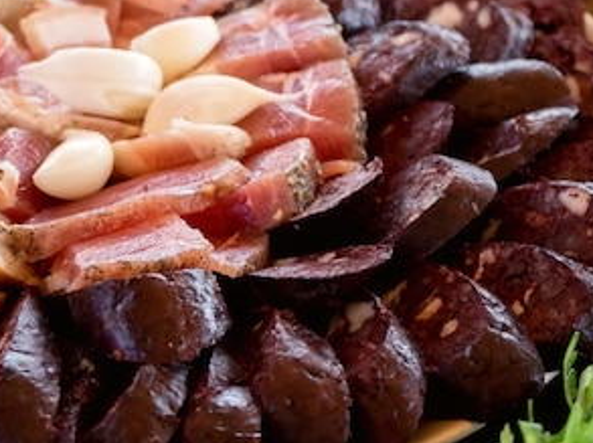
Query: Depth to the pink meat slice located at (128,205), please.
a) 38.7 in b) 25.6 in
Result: b) 25.6 in
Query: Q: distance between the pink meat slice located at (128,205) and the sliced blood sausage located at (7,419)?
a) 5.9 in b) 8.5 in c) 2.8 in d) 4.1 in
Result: c) 2.8 in
